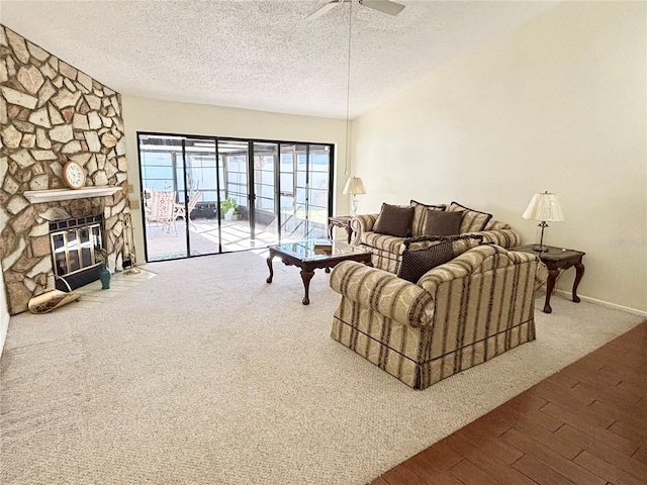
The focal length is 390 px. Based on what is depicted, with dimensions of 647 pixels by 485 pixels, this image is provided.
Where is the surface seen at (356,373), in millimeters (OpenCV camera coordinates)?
(234, 932, 2750)

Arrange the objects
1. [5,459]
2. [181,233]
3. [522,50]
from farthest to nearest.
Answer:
[181,233] → [522,50] → [5,459]

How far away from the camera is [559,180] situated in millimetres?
4430

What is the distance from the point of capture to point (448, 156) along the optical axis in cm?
567

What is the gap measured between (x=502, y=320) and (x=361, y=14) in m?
3.15

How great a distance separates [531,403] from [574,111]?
3351 mm

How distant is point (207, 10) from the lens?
11.3 ft

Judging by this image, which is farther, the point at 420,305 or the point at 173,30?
the point at 173,30

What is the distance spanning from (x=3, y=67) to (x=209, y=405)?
11.1 ft

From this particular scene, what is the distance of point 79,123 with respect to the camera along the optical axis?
14.4 ft

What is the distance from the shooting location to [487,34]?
470 cm

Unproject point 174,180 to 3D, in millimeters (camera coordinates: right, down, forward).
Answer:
(-2298, -958, 5953)

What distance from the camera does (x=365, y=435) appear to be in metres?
2.12

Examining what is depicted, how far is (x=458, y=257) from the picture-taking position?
2766 mm

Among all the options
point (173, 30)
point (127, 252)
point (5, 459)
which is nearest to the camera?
point (5, 459)

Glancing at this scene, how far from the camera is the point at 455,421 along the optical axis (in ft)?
7.39

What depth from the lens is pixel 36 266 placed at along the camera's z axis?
153 inches

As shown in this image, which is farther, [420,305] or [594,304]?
[594,304]

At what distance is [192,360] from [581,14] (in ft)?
16.7

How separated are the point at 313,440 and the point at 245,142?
531cm

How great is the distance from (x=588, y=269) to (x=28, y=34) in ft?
19.8

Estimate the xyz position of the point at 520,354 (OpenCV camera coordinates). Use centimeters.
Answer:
(156, 89, 306)

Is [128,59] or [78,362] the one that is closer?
[78,362]
